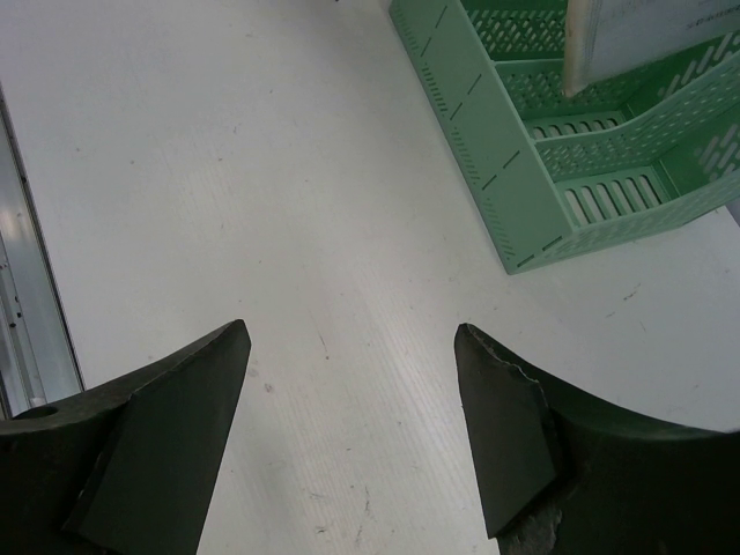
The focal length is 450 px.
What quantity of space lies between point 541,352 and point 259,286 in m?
0.249

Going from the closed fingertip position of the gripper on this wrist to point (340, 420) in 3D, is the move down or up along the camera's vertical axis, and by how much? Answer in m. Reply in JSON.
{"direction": "down", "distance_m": 0.081}

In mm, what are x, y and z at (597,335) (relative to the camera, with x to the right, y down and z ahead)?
(213, 48, 424)

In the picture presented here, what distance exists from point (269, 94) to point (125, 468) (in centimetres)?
39.5

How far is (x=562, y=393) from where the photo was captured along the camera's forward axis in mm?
89

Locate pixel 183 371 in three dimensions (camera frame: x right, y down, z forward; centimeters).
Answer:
(-4.2, 2.0, 10.1)

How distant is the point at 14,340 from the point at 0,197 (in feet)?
0.350

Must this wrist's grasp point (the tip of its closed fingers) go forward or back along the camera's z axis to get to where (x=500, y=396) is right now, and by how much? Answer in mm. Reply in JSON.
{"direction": "back", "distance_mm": 48}

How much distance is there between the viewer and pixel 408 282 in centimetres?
38.4

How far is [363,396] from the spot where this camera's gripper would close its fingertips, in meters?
0.199

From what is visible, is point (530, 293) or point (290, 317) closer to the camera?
point (290, 317)

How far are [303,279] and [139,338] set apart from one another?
12.3 cm

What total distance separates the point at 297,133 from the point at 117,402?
1.179 feet

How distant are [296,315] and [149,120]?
7.90 inches

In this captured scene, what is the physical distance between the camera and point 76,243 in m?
0.315

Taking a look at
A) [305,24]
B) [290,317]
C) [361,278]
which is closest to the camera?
[290,317]

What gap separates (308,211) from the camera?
379mm

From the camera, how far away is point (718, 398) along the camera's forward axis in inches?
17.29

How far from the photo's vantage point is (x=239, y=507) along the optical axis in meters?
0.288

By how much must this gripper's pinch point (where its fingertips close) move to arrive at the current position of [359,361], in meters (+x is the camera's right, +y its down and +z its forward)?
(-0.002, 0.042, 0.197)

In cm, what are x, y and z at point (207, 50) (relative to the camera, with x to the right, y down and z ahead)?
(-14.8, -21.3, 40.8)

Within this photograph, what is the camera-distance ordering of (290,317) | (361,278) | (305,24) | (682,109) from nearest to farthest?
(290,317) < (361,278) < (682,109) < (305,24)

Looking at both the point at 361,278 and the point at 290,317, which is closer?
the point at 290,317

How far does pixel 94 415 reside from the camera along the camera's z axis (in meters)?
0.073

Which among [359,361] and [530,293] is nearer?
[359,361]

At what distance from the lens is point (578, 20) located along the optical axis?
0.357 metres

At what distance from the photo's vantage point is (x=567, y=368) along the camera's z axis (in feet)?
1.314
